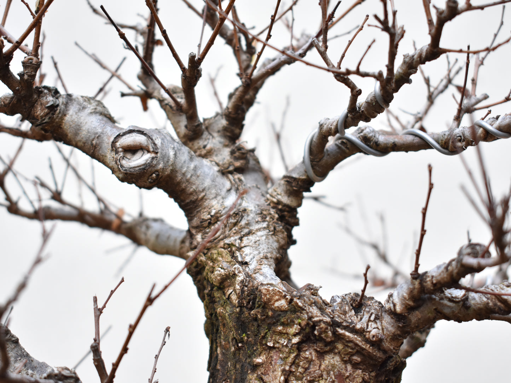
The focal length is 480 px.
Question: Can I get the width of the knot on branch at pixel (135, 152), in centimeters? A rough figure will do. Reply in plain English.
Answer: Something like 2 centimetres.

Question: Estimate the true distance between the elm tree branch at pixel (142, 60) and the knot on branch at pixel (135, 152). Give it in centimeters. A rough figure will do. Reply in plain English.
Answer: About 4 centimetres.

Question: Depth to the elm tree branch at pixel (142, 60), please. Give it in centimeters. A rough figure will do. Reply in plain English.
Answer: 22 centimetres from the camera.

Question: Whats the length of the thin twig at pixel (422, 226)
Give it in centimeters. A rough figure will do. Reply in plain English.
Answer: It's 4 centimetres long.

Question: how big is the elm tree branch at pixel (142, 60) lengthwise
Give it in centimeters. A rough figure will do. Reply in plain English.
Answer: Somewhere around 6 centimetres.

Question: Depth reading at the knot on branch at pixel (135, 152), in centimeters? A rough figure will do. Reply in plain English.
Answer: Estimated at 23 centimetres.

